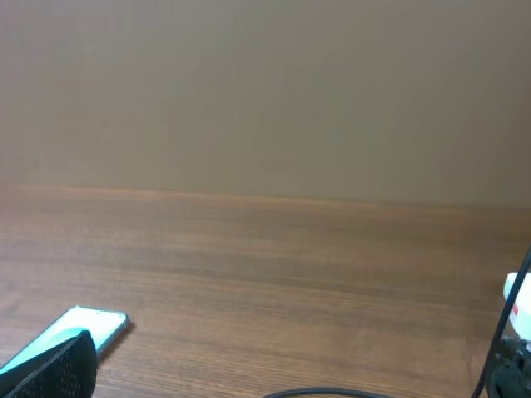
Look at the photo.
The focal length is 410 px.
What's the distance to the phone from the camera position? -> approx. 38.0 centimeters
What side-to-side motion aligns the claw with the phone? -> left: 17.7 centimeters
